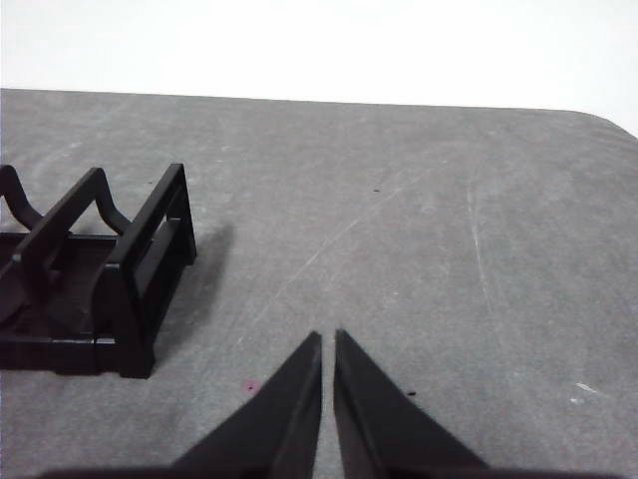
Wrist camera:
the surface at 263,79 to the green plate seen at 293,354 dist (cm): Can't see any green plate
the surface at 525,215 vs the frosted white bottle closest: No frosted white bottle in this image
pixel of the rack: 111,288
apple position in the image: No apple in view
